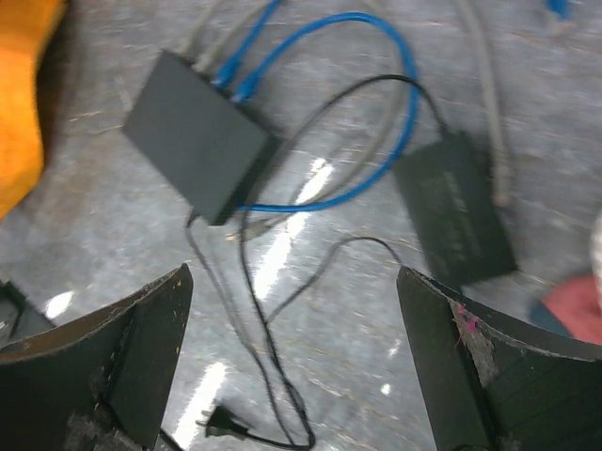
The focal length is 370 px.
| the surface at (395, 399) distance from viewpoint (inches) | 12.7 |
| the surface at (93, 384) vs the surface at (466, 219) closest | surface at (93, 384) |
| sensor-to-surface at (253, 144) distance (inches) | 12.6 |
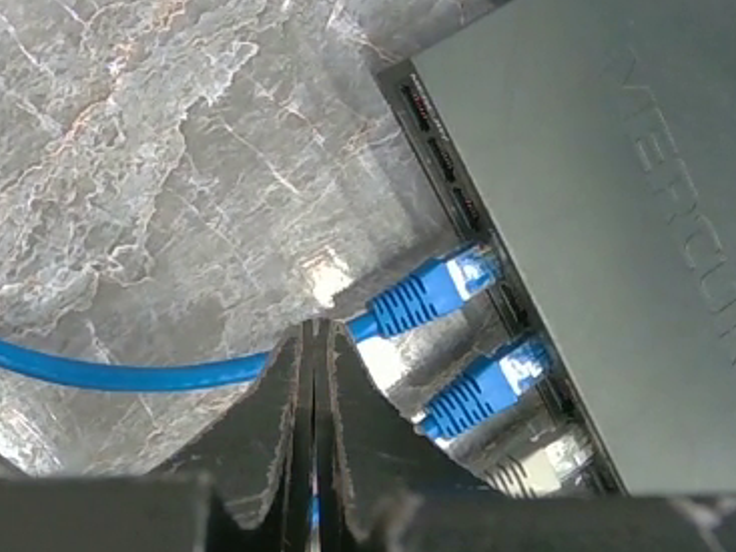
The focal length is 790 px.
| the surface at (129, 97) distance from viewpoint (inches) | 7.5 |
| sensor-to-surface at (496, 247) distance (inches) | 7.8 |
